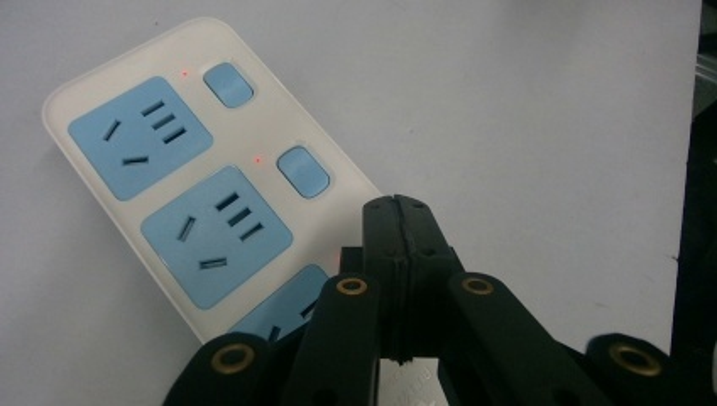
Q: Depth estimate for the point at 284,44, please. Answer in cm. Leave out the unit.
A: 17
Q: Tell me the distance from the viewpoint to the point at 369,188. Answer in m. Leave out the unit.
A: 0.12
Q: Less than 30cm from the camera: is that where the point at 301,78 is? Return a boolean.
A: True
